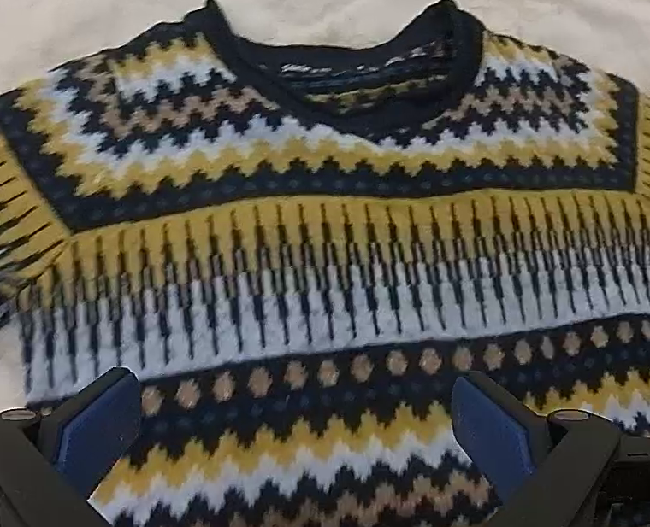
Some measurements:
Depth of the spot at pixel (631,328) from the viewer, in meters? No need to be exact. I'd estimate 0.32 m.
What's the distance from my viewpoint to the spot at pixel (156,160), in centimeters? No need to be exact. Around 32 cm.
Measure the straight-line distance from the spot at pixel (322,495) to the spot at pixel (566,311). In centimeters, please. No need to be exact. My estimate is 16 cm.
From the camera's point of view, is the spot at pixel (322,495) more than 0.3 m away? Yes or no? No.
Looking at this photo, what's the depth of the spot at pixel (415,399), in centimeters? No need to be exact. 28 cm or so.
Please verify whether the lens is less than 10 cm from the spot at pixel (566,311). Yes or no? No.
